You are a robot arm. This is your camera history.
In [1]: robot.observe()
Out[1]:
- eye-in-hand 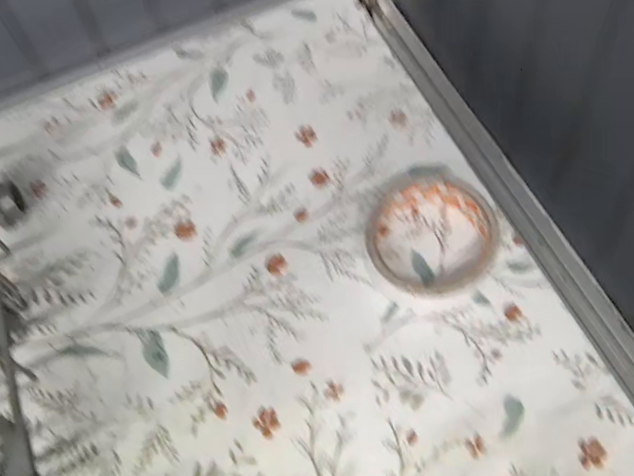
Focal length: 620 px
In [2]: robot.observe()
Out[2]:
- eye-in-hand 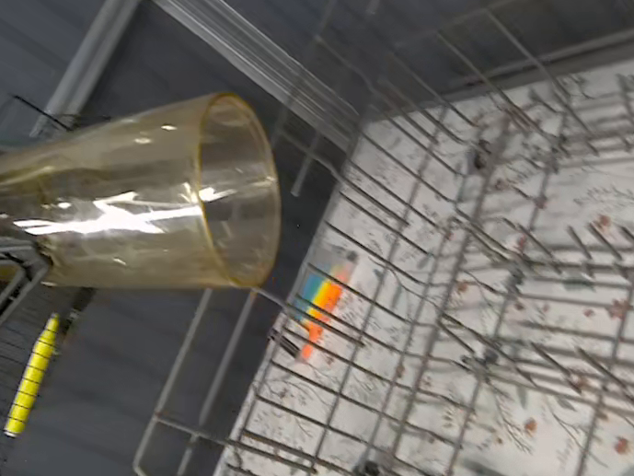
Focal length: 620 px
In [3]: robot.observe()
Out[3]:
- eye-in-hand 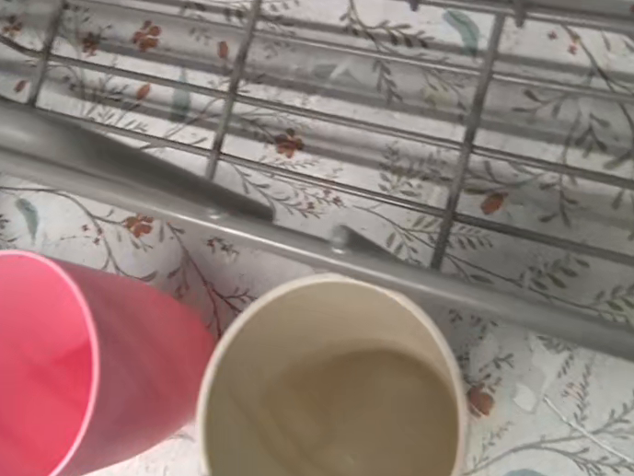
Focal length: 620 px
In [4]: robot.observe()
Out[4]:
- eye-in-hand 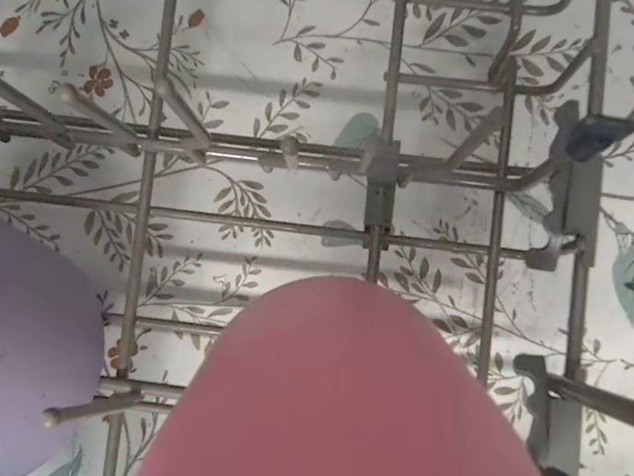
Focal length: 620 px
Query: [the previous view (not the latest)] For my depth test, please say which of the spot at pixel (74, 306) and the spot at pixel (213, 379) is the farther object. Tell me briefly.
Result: Probably the spot at pixel (74, 306).
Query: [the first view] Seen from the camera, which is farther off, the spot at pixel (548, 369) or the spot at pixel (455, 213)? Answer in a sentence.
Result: My answer is the spot at pixel (455, 213).
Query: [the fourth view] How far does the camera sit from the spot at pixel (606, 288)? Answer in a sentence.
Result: The camera is 10.2 inches from the spot at pixel (606, 288).
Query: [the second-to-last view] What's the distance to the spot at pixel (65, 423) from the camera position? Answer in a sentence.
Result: The spot at pixel (65, 423) sits about 10.9 inches away.
